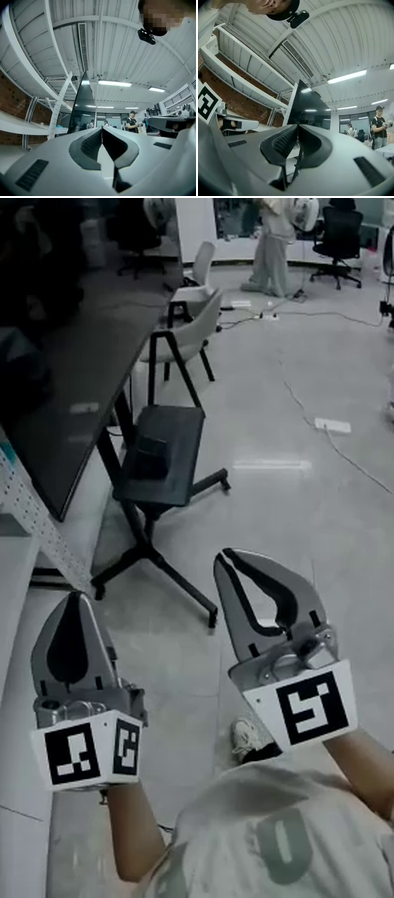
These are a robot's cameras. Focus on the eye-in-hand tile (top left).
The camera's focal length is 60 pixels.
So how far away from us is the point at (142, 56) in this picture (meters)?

Around 1.219 m

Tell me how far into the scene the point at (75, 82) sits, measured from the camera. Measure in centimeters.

Around 205.3 cm

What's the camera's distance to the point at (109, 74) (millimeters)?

Around 2040 mm

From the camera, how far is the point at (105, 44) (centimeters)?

Around 115.9 cm

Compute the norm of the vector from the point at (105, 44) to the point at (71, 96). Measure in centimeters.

Around 165.4 cm

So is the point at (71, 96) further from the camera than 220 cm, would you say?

Nope

